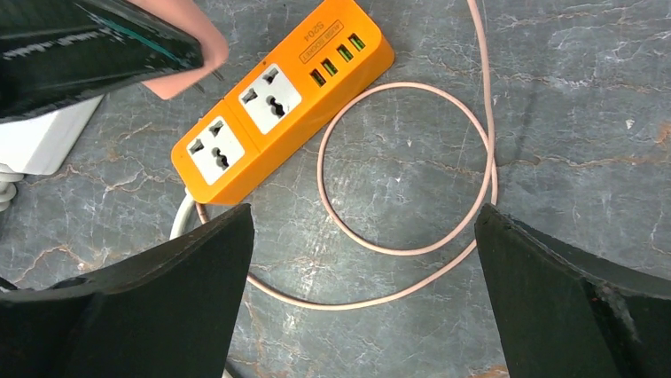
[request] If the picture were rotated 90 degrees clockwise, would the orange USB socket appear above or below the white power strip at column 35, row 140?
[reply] below
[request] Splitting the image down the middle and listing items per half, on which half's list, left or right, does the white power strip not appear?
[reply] right
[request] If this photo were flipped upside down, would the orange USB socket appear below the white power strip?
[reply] yes
